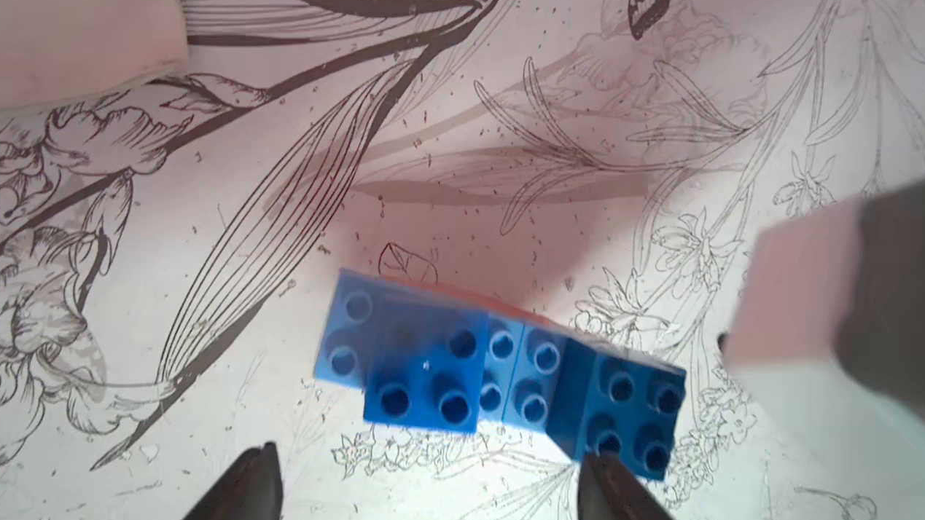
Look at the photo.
the blue brick at (618,400) lateral offset from jaws: Right: 0.055m
the blue brick at (618,400) along-axis offset from fingertips: 0.043m
